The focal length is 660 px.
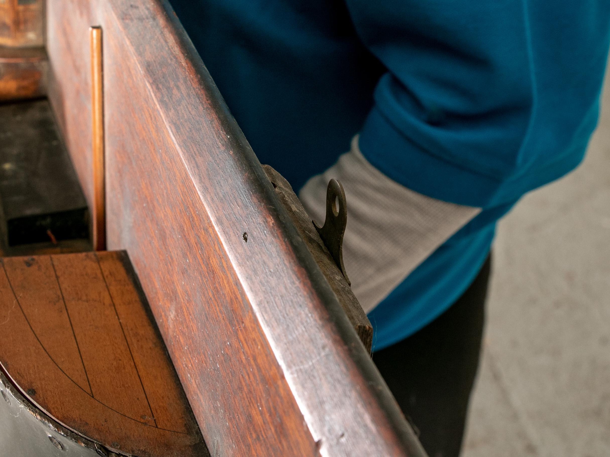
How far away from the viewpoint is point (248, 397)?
384mm

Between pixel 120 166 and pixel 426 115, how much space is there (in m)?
0.31

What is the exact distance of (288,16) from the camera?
0.69 m

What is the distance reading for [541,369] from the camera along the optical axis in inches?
70.2

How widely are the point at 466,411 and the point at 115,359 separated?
0.65 m

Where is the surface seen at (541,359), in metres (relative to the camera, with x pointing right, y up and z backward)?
(0.65, -0.36, -1.80)

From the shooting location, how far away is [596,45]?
2.20 ft

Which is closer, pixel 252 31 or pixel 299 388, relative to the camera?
pixel 299 388

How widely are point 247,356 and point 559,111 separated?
1.54 feet

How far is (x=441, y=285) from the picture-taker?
2.79 ft

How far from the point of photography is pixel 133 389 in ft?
1.60

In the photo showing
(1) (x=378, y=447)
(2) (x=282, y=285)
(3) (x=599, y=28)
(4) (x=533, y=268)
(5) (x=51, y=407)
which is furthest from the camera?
(4) (x=533, y=268)

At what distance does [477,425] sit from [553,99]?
1217mm

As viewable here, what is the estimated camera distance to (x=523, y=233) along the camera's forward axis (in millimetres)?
2035

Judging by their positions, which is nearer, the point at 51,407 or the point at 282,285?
the point at 282,285

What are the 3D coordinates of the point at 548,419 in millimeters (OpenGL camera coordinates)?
(633, -497, -1702)

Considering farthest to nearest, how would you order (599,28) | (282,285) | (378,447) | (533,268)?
(533,268) > (599,28) > (282,285) > (378,447)

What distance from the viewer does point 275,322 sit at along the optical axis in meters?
0.35

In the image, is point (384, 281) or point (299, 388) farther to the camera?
point (384, 281)

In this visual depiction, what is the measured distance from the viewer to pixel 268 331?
1.13 ft

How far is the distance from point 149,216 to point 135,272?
0.30 feet

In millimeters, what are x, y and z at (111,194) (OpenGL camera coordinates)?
(-194, 34, -665)

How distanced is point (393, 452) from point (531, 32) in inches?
19.0
